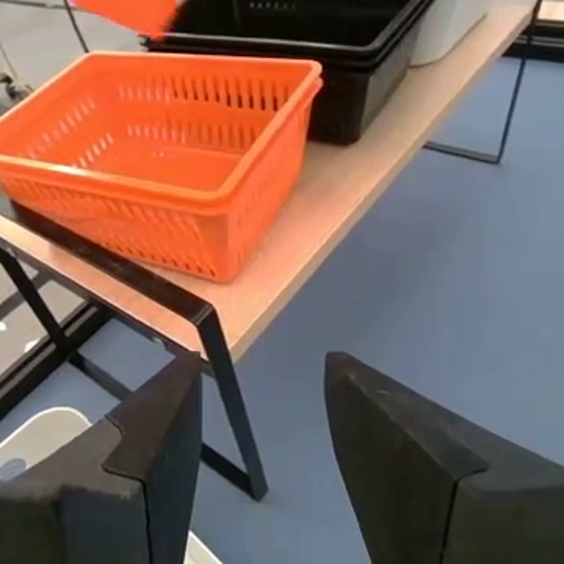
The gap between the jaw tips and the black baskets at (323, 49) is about 0.21 meters.
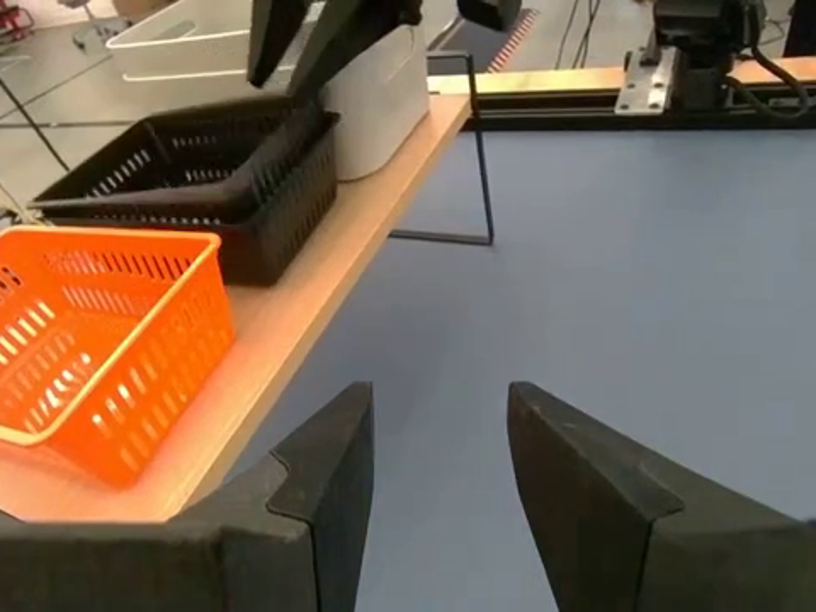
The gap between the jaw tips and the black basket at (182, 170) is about 0.34 meters.
